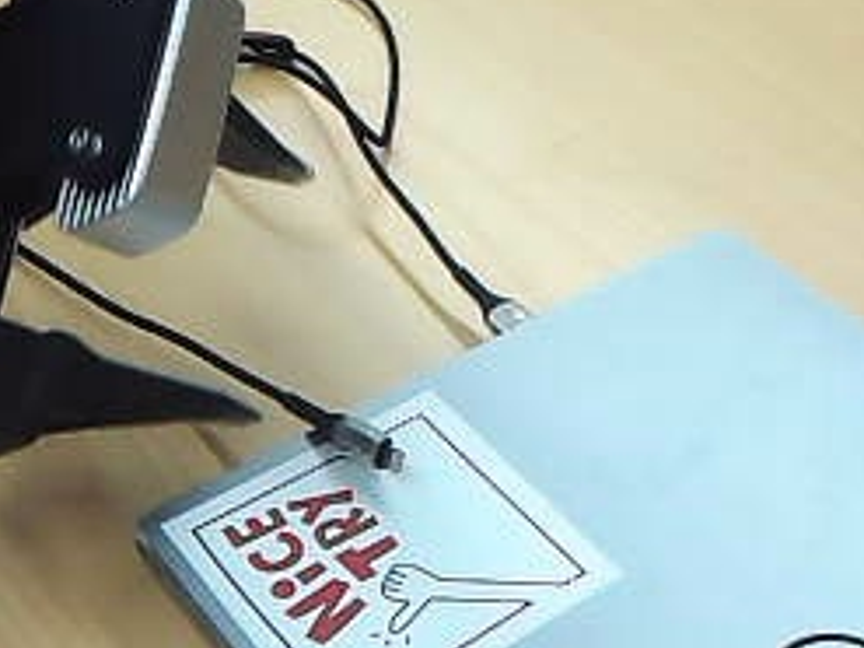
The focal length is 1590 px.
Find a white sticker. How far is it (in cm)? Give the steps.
Location: (379, 586)
Endpoints: (250, 638), (514, 473)
Span in pixels = √((514 - 250)² + (638 - 473)²) = 311 px
Real span ≈ 8.8 cm
Distance from the camera = focal length · real span / span in pixels = 1590 · 8.8 / 311 = 45.0 cm
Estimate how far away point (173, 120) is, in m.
0.35
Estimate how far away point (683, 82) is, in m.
0.66
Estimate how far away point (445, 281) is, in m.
0.55
